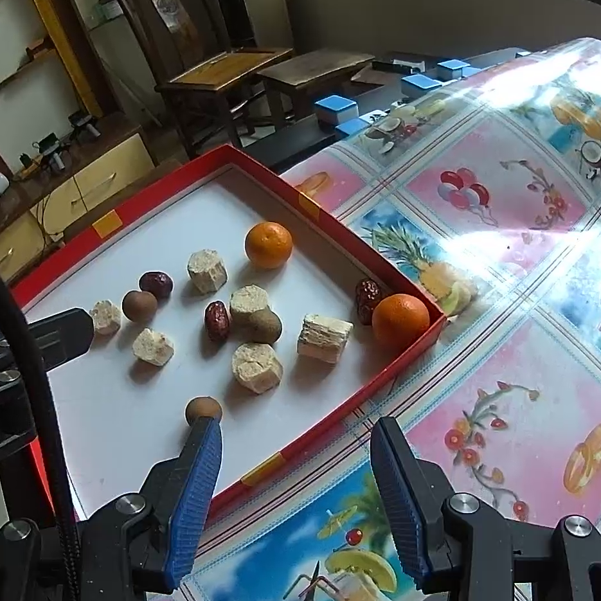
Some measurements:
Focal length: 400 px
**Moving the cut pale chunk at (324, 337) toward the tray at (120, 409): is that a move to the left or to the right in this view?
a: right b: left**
b

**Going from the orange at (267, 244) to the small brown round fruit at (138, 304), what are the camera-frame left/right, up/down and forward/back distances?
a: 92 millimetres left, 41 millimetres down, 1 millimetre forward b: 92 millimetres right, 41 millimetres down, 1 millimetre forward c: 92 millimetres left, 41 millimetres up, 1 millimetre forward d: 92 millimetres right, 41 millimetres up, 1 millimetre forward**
a

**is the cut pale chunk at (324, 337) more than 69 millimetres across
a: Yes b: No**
b

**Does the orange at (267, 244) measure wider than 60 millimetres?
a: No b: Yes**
a

